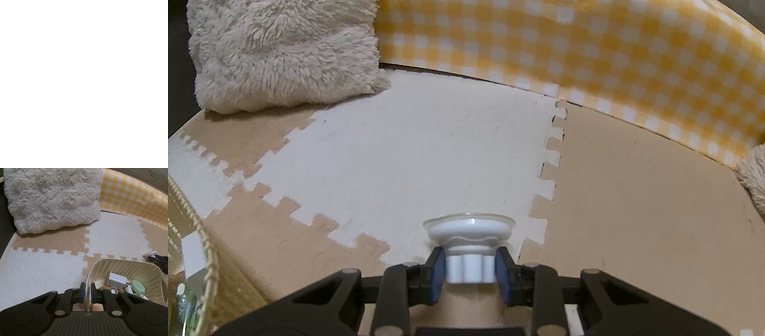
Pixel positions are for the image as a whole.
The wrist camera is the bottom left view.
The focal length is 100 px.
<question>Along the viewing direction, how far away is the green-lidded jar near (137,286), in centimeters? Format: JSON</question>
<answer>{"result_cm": 22.4}</answer>
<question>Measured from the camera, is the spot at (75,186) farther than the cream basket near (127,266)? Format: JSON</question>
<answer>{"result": true}</answer>
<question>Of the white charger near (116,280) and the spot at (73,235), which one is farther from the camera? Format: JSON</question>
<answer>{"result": "spot at (73,235)"}</answer>
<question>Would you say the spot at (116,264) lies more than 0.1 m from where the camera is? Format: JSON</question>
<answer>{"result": true}</answer>
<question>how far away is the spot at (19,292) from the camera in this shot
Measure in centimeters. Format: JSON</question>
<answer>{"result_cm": 21.5}</answer>
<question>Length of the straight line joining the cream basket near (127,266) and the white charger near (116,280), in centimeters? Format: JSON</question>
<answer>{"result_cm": 4.3}</answer>
